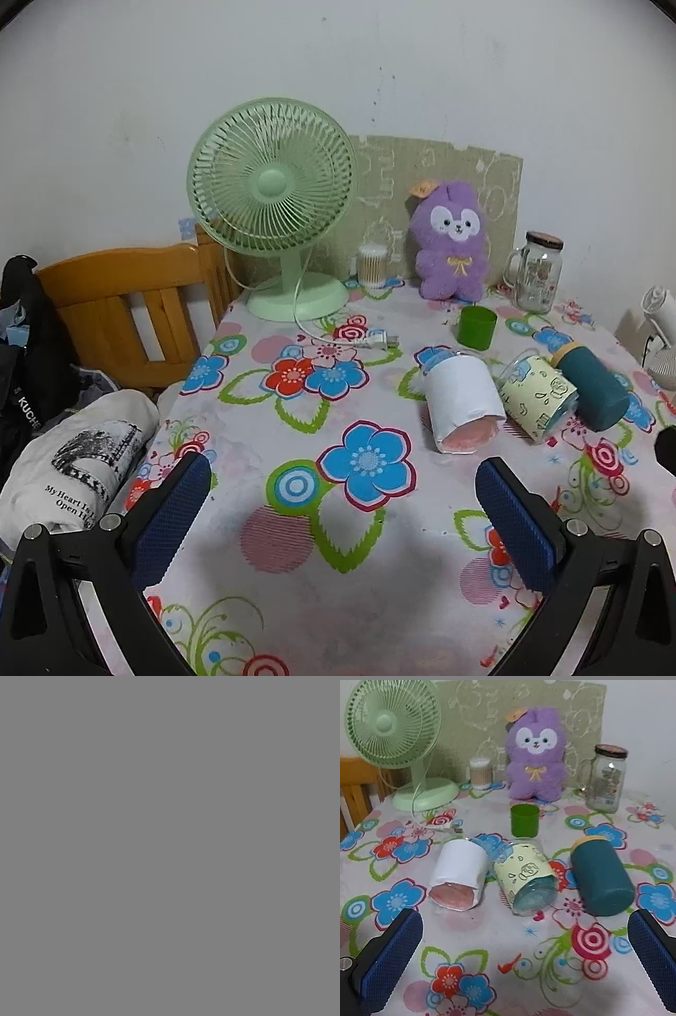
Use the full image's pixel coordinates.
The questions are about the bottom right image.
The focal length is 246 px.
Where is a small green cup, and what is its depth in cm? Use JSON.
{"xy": [525, 820], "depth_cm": 41.3}
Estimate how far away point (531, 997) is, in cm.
20.6
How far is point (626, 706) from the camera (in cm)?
51.4
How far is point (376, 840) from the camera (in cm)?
41.9
